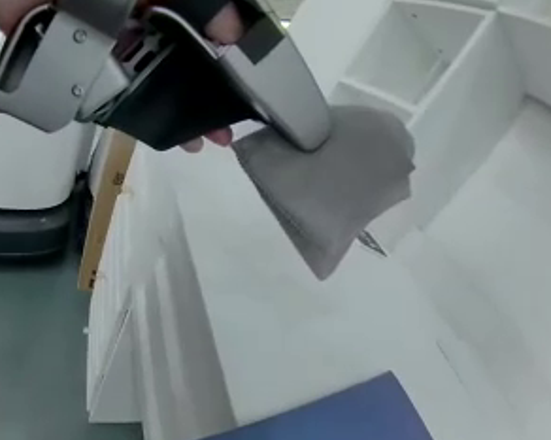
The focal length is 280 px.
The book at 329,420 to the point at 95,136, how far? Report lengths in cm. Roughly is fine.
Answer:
Around 135 cm, point to point.
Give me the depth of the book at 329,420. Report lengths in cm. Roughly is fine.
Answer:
Approximately 14 cm.
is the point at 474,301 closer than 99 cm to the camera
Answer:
yep
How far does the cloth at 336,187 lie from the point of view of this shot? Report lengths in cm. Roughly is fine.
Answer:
Somewhere near 17 cm.
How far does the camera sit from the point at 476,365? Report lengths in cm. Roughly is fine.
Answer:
I'd estimate 40 cm.
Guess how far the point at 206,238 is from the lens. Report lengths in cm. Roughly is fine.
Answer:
It's roughly 23 cm from the lens.
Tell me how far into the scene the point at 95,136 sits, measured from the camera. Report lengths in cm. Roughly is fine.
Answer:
Roughly 112 cm from the viewpoint.
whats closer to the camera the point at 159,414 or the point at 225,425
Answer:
The point at 225,425 is closer.
